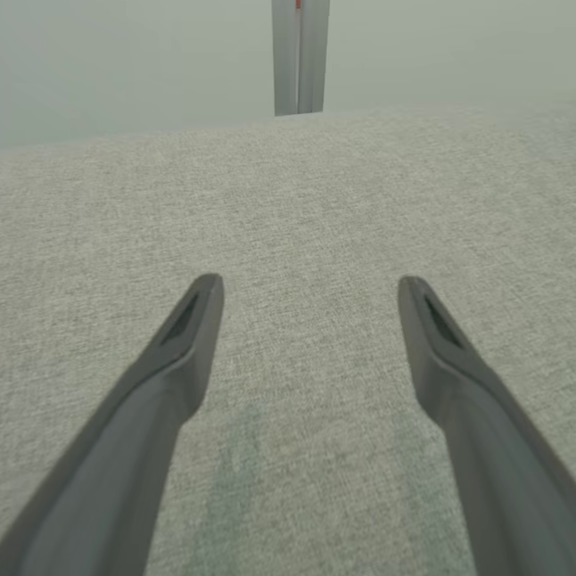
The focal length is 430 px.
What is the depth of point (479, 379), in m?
0.07
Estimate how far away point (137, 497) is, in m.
0.06
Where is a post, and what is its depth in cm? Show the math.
Location: (309, 39)
Endpoints: (272, 37), (326, 37)
Span in pixels = 326 - 272 = 54 px
True span ≈ 7.5 cm
Distance from the camera = focal length × true span / span in pixels = 430 × 7.5 / 54 = 59.7 cm
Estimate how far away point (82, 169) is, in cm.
25.7
